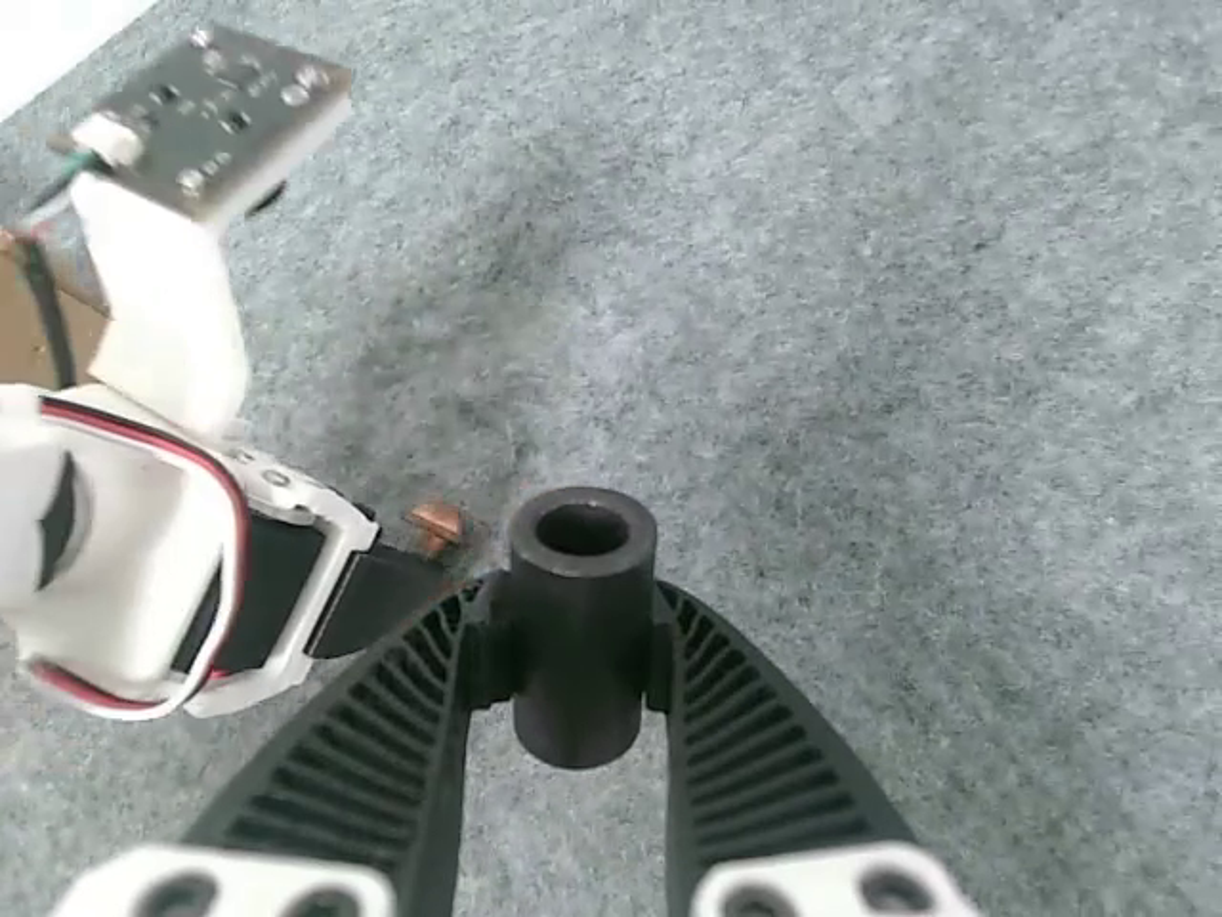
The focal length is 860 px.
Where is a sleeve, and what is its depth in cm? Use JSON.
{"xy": [577, 614], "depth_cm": 10.8}
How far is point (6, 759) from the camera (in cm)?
27.5
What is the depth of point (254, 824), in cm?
7.9
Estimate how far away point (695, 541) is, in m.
0.238
